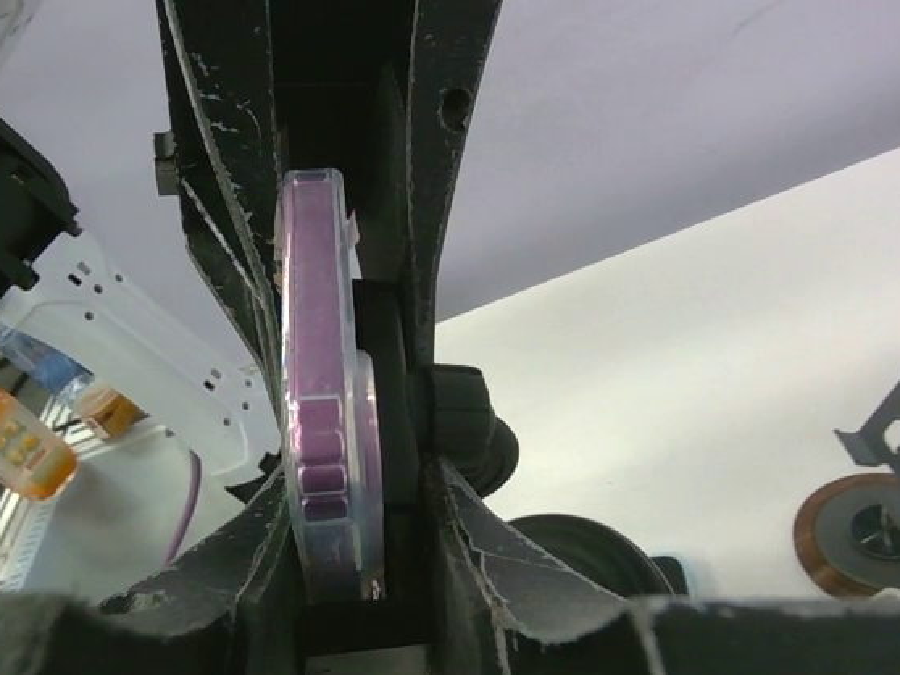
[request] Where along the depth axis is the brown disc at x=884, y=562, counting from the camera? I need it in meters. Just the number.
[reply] 0.394
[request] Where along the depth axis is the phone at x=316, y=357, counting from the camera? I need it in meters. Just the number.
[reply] 0.103
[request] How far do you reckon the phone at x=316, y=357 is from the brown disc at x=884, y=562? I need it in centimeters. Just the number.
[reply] 43.0
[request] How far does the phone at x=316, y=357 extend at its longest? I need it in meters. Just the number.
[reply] 0.078
